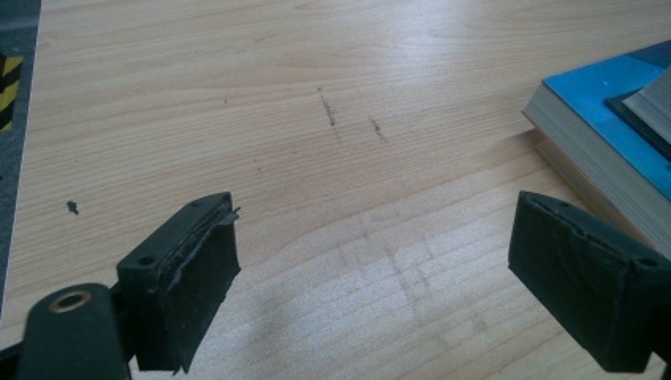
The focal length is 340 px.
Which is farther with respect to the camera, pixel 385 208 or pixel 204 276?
pixel 385 208

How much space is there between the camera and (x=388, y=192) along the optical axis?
0.521 ft

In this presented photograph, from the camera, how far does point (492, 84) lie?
200 mm

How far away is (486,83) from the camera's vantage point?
20.0 cm

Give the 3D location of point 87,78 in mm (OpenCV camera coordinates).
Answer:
(-142, -64, 195)

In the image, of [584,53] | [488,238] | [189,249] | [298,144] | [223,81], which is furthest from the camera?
[584,53]

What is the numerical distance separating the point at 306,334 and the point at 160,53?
0.186 meters

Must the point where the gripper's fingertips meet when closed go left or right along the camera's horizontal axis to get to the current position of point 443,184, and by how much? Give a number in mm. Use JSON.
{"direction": "right", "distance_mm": 41}

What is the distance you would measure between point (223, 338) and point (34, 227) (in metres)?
0.100

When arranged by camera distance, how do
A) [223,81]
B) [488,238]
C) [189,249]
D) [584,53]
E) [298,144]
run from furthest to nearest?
[584,53]
[223,81]
[298,144]
[488,238]
[189,249]

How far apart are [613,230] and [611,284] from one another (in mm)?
14

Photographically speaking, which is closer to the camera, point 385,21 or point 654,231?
point 654,231

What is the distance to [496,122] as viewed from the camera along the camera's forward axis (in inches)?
7.23

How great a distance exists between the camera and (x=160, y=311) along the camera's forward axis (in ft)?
0.207

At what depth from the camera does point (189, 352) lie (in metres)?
0.072

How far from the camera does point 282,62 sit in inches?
8.10

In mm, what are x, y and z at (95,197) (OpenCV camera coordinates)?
(-109, 3, 155)

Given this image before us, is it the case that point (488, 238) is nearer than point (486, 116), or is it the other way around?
point (488, 238)

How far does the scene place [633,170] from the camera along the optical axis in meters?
0.127

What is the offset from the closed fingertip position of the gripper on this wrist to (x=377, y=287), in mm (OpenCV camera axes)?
(7, 31, 22)

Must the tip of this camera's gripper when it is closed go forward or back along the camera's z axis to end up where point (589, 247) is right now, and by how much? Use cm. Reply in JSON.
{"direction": "back", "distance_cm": 4.4}

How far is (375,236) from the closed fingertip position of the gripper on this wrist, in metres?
0.036

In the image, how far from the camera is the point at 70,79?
19.5 cm

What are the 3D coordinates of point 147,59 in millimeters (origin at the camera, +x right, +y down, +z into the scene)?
(-113, -79, 205)

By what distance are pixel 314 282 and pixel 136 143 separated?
0.376 feet

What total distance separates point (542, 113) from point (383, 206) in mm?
84

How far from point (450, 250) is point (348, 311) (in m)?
0.050
